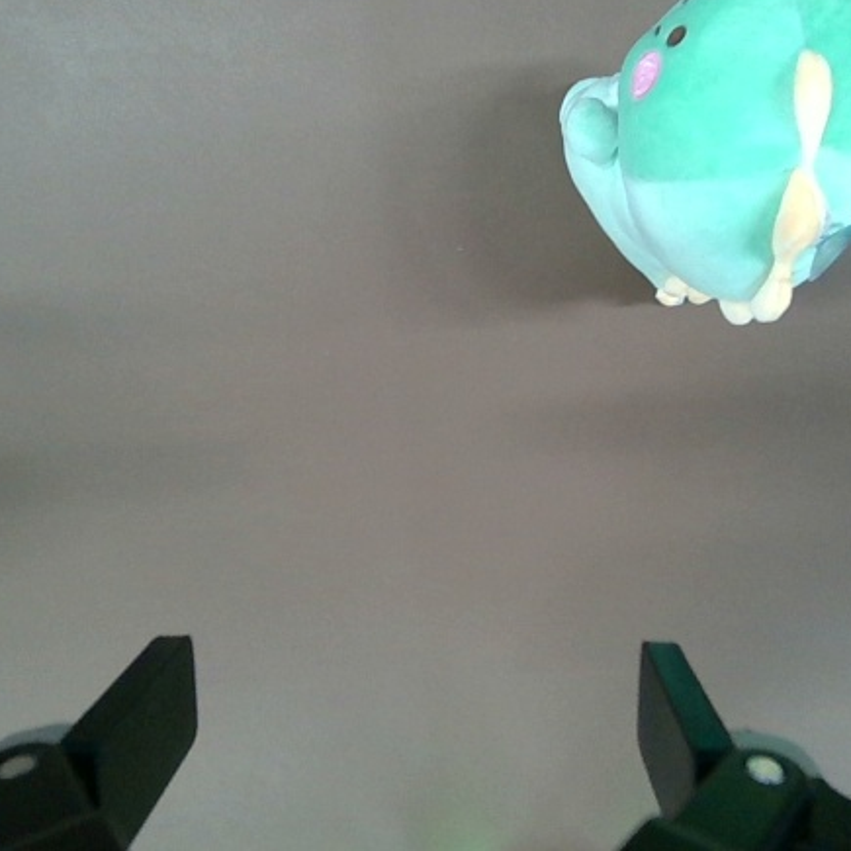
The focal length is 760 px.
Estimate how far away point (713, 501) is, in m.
0.493
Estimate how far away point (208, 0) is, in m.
0.401
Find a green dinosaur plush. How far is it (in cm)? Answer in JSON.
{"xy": [732, 157], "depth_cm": 26.1}
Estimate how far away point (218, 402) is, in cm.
47.2
